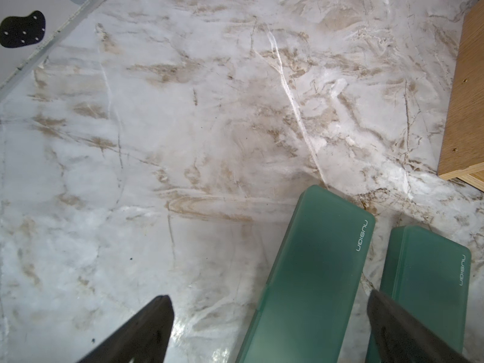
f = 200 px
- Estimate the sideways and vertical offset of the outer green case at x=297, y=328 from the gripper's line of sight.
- 0.019m to the right, 0.067m down.
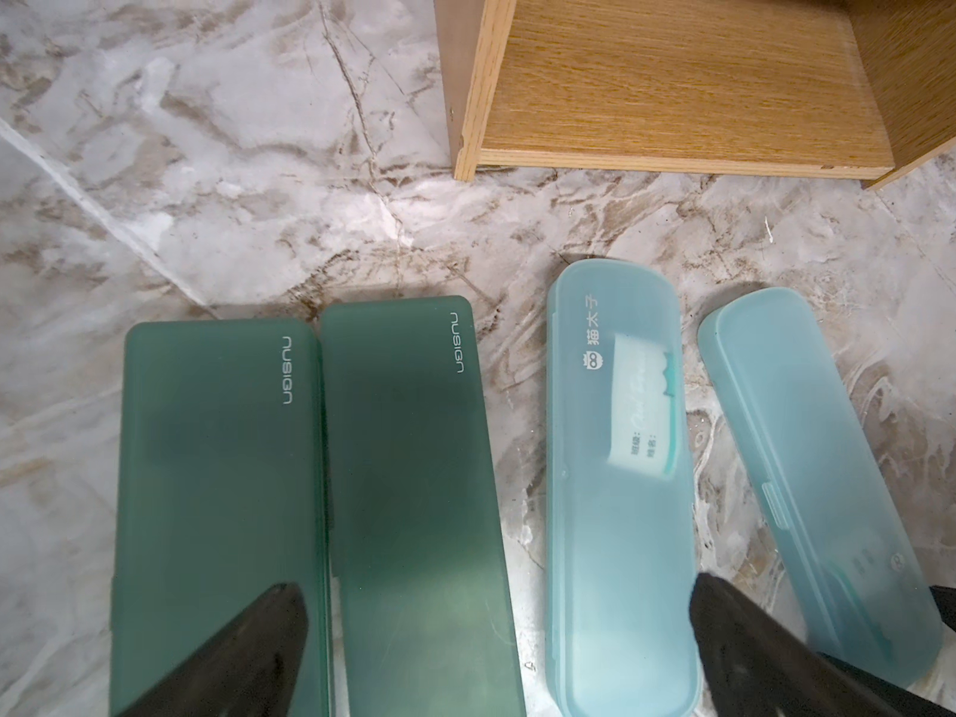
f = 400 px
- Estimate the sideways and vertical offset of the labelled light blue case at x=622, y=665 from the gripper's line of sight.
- 0.057m to the right, 0.108m down.
